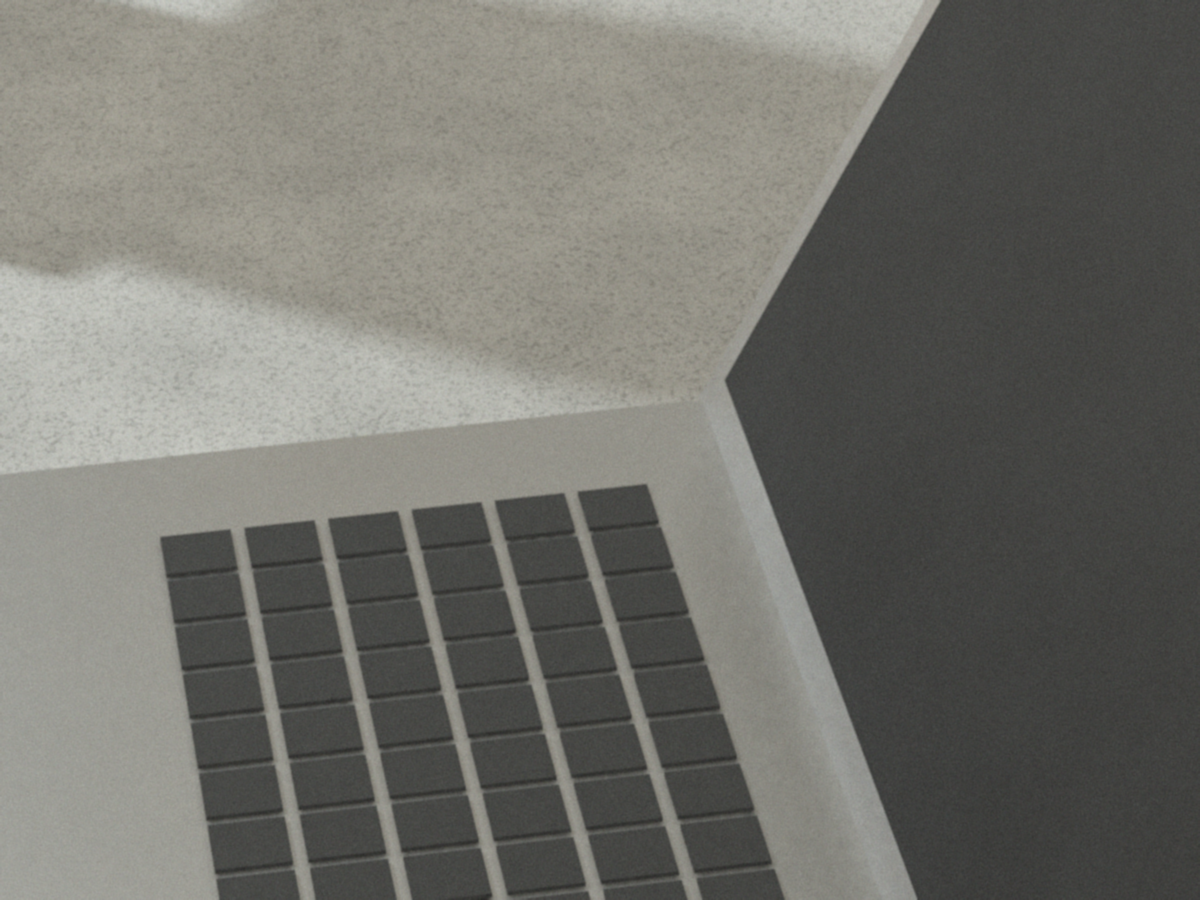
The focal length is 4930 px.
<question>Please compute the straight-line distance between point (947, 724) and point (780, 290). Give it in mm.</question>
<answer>178 millimeters.</answer>
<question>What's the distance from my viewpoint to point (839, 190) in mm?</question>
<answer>1119 millimeters.</answer>
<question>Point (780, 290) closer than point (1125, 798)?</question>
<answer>No.</answer>
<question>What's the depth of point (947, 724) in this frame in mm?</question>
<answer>980 millimeters.</answer>
